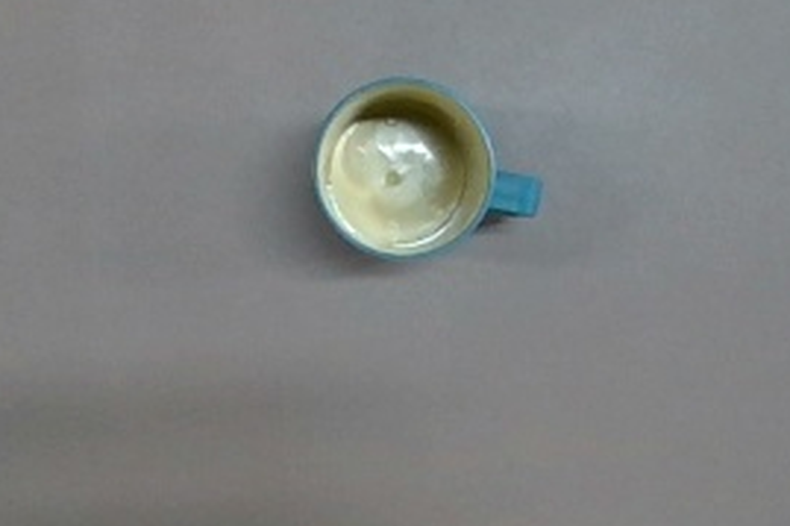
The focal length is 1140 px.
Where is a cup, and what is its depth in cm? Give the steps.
Pixel: (409, 174)
Edges: (385, 80), (450, 244)
Size in the image = √((450 - 385)² + (244 - 80)²) = 176 px
Actual size ≈ 8.5 cm
Depth = focal length × actual size / size in the image = 1140 × 8.5 / 176 = 55.1 cm
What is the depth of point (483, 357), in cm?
61.5
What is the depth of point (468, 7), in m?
0.601
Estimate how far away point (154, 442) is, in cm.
61.7
